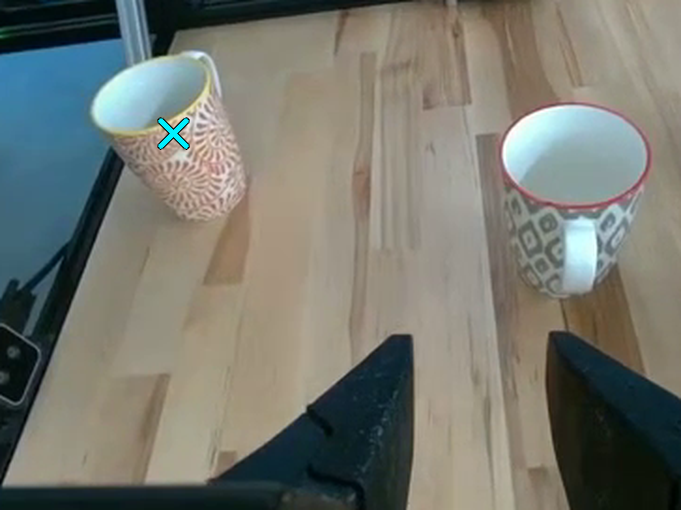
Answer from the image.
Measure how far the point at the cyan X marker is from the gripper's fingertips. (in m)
0.37 m
